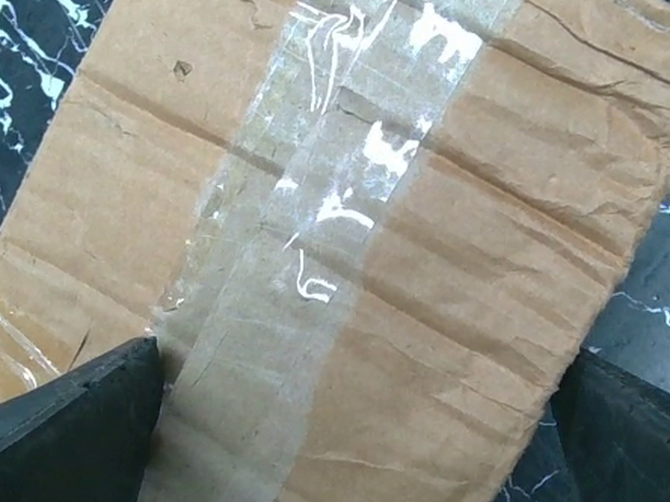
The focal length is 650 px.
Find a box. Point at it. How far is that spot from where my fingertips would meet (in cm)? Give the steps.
Where the fingertips would meet: at (354, 358), depth ≈ 14.9 cm
Box: at (388, 107), depth ≈ 12.8 cm
Forward = object depth - fingertip depth = 12.8 - 14.9 = -2.1 cm
Right of the fingertips ≈ 0.7 cm
Down from the fingertips ≈ -5.2 cm
Total distance = sqrt(forward^2 + right^2 + down^2) = sqrt((-2.1)^2 + 0.7^2 + (-5.2)^2) = 5.7 cm
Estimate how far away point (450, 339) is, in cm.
12.5
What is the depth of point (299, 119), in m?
0.13
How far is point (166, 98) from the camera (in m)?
0.14
